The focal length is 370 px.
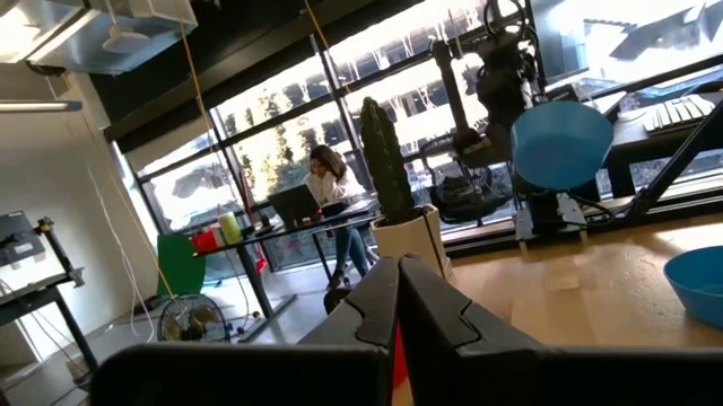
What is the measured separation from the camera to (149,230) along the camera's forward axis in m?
4.33

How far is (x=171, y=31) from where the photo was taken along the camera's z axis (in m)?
3.00

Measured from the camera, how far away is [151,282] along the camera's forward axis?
4187 millimetres

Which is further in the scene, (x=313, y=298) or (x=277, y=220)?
(x=313, y=298)

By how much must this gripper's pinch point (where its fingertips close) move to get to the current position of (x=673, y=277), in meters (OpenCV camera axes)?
(0.354, 0.065, 0.316)

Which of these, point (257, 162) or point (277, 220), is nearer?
point (277, 220)

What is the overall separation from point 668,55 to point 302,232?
291.7 centimetres

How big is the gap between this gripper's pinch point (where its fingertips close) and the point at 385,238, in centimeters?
57.1

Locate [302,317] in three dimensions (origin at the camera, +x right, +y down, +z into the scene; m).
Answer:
(-0.501, 0.886, 2.913)

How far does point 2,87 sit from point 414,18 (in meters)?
3.78

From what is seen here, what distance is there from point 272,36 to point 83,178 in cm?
253.6

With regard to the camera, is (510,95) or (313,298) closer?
(510,95)

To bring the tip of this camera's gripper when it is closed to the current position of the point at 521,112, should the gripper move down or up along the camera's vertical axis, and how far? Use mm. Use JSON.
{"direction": "up", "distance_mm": 157}

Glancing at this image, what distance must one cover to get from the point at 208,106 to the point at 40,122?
5.273 ft

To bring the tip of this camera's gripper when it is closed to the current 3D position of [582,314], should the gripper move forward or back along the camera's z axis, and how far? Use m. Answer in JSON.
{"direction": "forward", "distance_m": 0.364}

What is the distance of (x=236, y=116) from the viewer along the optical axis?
3818mm

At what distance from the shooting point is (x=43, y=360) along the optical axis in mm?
3490

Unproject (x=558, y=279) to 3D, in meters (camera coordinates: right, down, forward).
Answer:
(0.307, 0.115, 0.576)

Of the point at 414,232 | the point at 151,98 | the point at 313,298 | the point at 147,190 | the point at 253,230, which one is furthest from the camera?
the point at 147,190

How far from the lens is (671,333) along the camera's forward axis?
0.39 metres

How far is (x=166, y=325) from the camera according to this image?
2.55 m

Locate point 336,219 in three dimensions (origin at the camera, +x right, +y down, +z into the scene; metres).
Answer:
(-0.168, 0.074, 2.131)

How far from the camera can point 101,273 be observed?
150.18 inches

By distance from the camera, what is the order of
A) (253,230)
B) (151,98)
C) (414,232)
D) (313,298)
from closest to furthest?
(414,232)
(253,230)
(313,298)
(151,98)

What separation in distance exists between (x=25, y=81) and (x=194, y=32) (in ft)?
5.59

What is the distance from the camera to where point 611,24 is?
2695 mm

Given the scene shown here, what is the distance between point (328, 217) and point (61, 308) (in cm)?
212.9
